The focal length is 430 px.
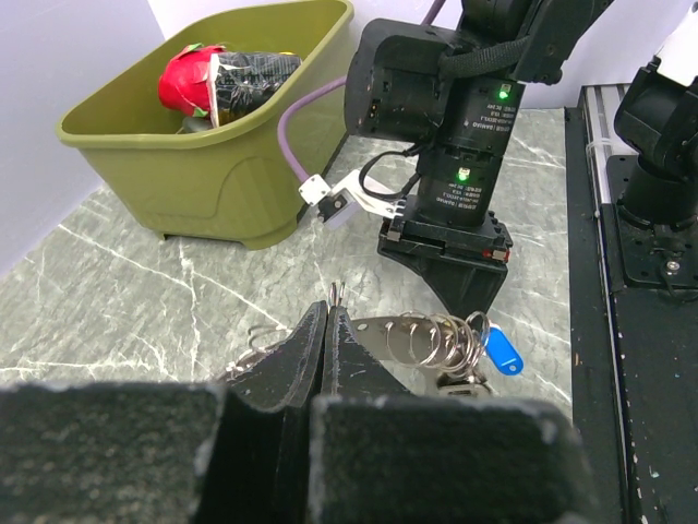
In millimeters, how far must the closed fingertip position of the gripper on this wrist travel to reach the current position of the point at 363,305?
287

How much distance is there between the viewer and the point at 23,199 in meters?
0.602

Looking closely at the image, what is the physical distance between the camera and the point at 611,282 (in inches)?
15.62

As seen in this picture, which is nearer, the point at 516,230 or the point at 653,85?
the point at 653,85

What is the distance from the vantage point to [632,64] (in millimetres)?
603

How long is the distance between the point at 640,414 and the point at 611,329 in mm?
79

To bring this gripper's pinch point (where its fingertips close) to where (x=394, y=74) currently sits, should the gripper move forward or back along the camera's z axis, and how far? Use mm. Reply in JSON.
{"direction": "forward", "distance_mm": 103}

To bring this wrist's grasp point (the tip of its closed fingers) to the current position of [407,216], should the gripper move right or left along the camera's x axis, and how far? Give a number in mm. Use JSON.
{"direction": "right", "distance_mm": 50}

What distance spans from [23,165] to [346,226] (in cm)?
47.1

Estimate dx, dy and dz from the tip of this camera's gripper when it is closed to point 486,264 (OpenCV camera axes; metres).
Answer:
(0.108, -0.018, 0.164)

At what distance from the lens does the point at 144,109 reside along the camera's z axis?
1.907 feet

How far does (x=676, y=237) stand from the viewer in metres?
0.405

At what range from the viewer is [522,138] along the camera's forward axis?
582 millimetres

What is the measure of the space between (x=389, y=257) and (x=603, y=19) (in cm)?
50.7

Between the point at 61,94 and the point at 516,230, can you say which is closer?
the point at 516,230

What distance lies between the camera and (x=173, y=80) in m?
0.548

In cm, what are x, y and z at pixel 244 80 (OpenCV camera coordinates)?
(-11.3, -20.3, 46.7)

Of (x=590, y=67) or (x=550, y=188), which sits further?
(x=590, y=67)

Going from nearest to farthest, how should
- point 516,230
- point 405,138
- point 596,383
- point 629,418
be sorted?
point 405,138
point 629,418
point 596,383
point 516,230

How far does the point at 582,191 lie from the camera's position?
0.494 meters

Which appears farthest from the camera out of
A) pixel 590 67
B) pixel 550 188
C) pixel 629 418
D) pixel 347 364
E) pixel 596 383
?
pixel 590 67

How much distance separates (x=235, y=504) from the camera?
42mm

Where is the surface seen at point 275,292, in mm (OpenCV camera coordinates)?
(-79, 30, 469)

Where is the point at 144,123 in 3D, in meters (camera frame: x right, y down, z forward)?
(-0.280, -0.194, 0.583)

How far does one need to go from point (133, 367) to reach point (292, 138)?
29.1 centimetres

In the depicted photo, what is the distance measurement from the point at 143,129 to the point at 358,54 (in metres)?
0.430
